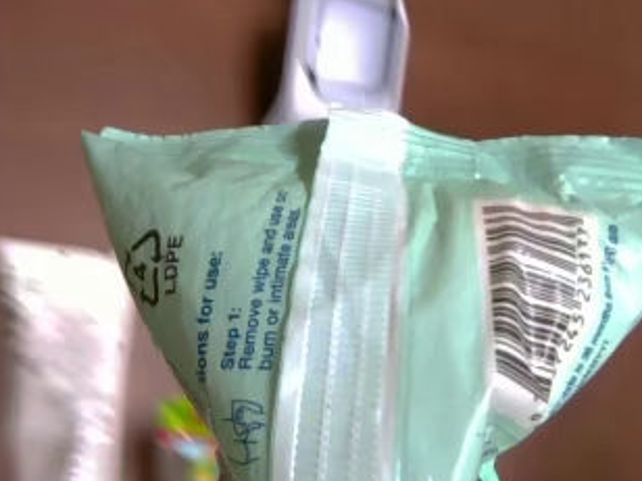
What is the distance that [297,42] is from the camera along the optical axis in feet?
1.577

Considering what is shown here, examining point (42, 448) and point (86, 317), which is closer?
point (42, 448)

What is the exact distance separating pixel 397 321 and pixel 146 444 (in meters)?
0.381

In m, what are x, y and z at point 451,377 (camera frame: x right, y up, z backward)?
(0.015, -0.015, -0.074)

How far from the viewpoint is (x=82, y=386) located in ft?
1.254

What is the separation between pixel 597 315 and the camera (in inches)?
3.13

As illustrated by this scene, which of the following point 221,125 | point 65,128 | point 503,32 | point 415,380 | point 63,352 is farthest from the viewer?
point 503,32

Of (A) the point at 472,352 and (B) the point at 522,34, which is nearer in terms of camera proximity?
(A) the point at 472,352

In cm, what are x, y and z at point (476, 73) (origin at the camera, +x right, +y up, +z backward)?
(15.4, 16.4, -67.0)

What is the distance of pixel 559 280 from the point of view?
80 mm

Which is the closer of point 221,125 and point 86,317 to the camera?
point 86,317

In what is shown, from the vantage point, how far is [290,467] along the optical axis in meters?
0.070

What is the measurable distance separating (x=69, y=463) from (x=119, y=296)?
0.349 ft

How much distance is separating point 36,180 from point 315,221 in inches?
15.81

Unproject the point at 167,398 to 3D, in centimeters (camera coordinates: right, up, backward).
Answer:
(-9.8, -10.2, -43.5)

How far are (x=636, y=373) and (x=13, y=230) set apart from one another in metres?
0.570

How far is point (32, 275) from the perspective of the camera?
1.316 ft

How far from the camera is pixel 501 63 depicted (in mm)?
693

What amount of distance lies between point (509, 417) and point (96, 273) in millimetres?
382

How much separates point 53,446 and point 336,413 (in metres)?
0.339

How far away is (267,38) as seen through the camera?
0.559 meters

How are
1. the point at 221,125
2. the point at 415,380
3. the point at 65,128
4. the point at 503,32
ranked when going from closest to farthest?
the point at 415,380, the point at 65,128, the point at 221,125, the point at 503,32

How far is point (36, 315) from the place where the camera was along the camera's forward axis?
39.2cm
